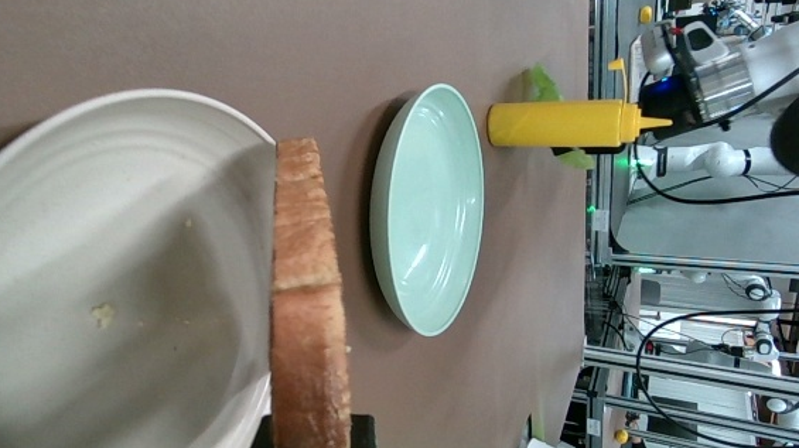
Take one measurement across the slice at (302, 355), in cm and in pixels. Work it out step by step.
Physical size: about 1.7 cm
Edges: (270, 356), (346, 354)
Size in the image = sqrt((346 - 270)^2 + (356 - 354)^2) = 76 px
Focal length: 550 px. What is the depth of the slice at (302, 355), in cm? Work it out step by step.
Depth = focal length * physical size / size in the image = 550 * 1.7 / 76 = 12.3 cm
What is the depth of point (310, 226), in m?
0.155
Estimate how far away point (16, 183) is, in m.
0.179
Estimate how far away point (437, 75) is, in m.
0.505
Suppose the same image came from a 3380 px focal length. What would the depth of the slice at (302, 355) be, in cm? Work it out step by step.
Depth = focal length * physical size / size in the image = 3380 * 1.7 / 76 = 75.6 cm
